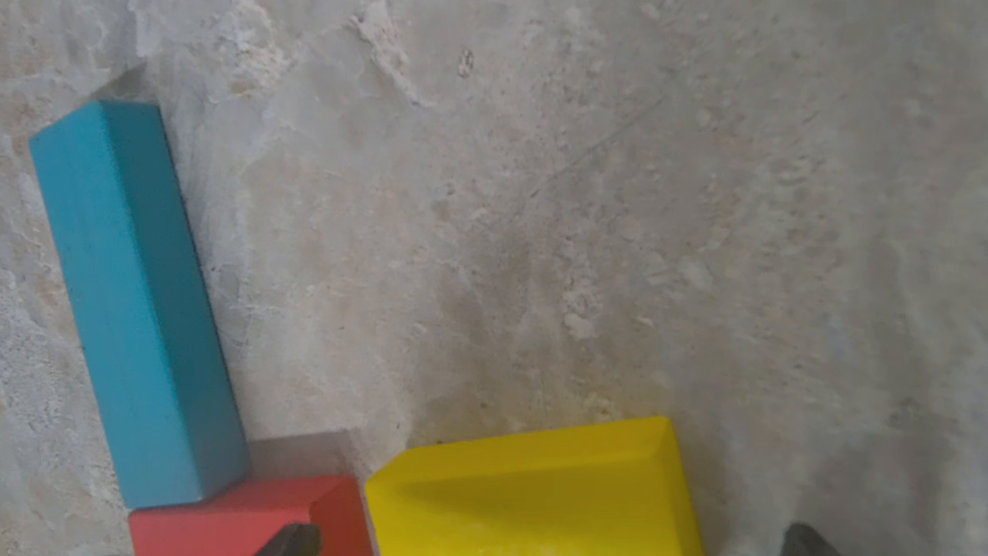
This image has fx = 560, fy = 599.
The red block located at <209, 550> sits 130 millimetres from the camera.
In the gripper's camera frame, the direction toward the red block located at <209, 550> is down.
